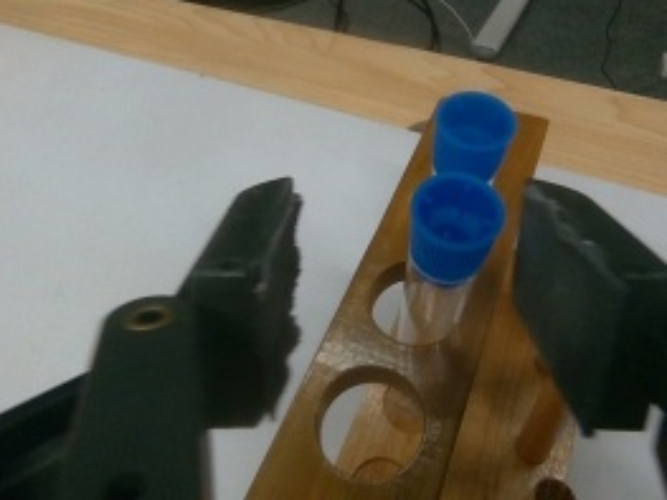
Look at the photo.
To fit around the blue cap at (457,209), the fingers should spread 15 millimeters.
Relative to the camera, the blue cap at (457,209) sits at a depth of 101 millimeters.
